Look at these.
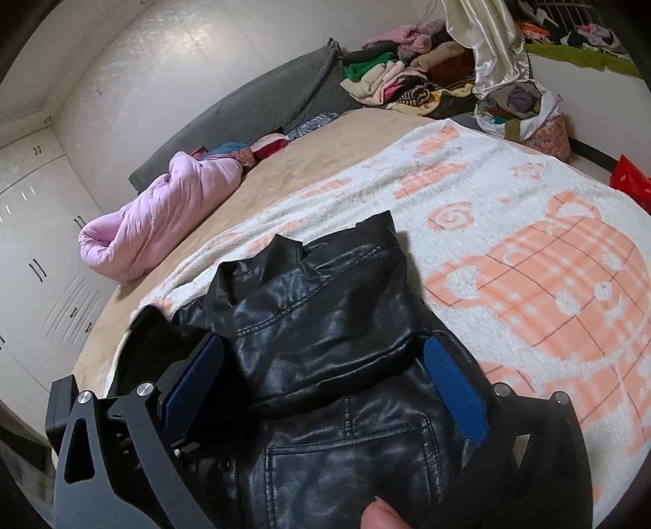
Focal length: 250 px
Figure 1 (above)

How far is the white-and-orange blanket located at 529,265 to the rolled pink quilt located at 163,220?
The segment joining the white-and-orange blanket located at 529,265 and the rolled pink quilt located at 163,220 has a length of 114.1 cm.

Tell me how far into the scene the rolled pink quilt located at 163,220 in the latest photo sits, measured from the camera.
The rolled pink quilt located at 163,220 in the latest photo appears at a camera distance of 88.6 cm.

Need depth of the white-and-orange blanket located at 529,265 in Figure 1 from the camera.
The depth of the white-and-orange blanket located at 529,265 in Figure 1 is 18.3 cm.

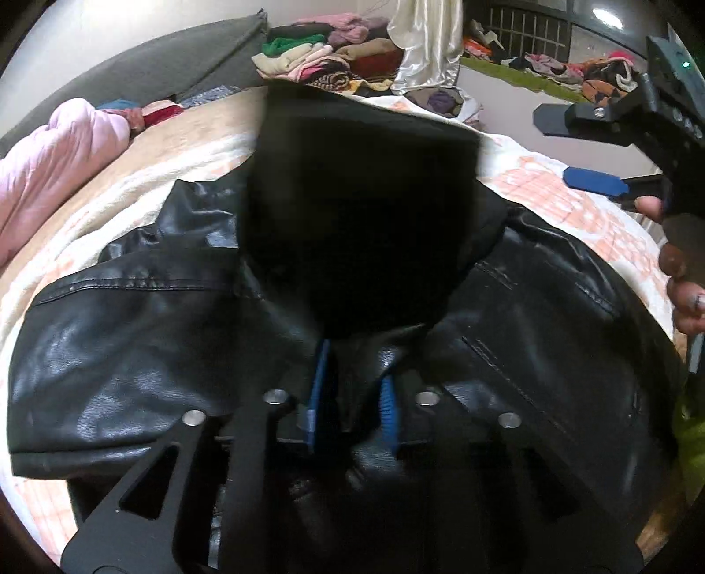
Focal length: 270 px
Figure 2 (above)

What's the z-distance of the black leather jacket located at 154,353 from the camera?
The distance between the lens and the black leather jacket located at 154,353 is 11.5 cm.

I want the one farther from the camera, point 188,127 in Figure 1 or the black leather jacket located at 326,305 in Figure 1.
Of the pair point 188,127 in Figure 1 and the black leather jacket located at 326,305 in Figure 1, the one farther out is point 188,127 in Figure 1.

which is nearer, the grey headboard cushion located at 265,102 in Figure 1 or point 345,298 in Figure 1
Looking at the grey headboard cushion located at 265,102 in Figure 1 and point 345,298 in Figure 1, the camera sits closer to point 345,298 in Figure 1.

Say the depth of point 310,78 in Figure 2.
Point 310,78 in Figure 2 sits 120.4 cm from the camera.

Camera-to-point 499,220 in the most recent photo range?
The distance from the camera to point 499,220 in the most recent photo is 20.8 cm.

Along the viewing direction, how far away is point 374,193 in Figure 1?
The camera sees point 374,193 in Figure 1 at a depth of 43.0 cm.

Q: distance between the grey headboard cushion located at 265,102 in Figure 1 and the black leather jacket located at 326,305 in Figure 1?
The distance of the grey headboard cushion located at 265,102 in Figure 1 from the black leather jacket located at 326,305 in Figure 1 is about 195.3 cm.

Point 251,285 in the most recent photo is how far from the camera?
From where the picture was taken, point 251,285 in the most recent photo is about 14.4 cm away.

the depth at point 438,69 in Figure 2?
The camera's distance to point 438,69 in Figure 2 comes out to 130.6 cm.

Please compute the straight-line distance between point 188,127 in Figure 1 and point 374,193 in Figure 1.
Point 188,127 in Figure 1 and point 374,193 in Figure 1 sit about 206.3 cm from each other.

